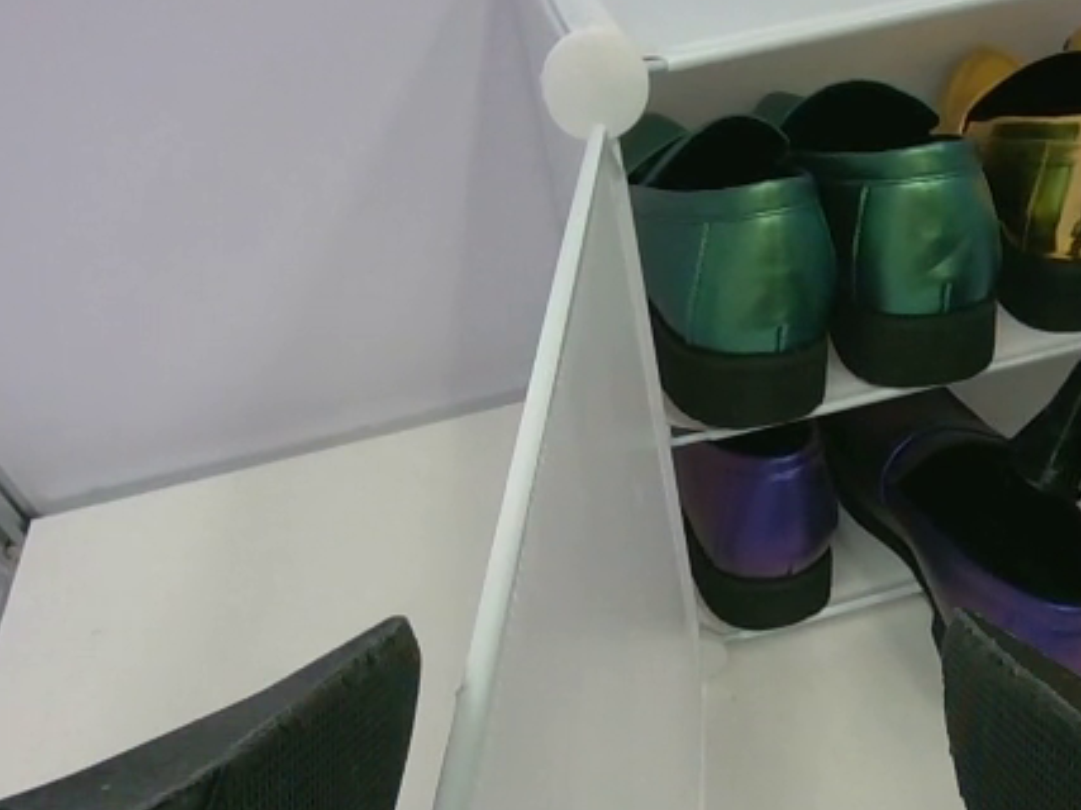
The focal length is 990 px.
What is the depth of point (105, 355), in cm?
67.9
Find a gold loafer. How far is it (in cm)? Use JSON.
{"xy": [1054, 125], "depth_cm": 44.9}
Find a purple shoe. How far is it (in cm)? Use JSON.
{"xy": [998, 550], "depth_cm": 45.6}
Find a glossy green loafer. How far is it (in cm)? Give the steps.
Pixel: (737, 264)
Opposite edges: (715, 122), (764, 424)
Span in the image = sqrt((764 - 715)^2 + (424 - 122)^2) = 306 px
Physical span ≈ 13.9 cm
Distance from the camera = focal length * physical span / span in the image = 990 * 13.9 / 306 = 45.0 cm
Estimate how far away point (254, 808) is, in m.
0.092
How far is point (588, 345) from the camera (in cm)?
25.8
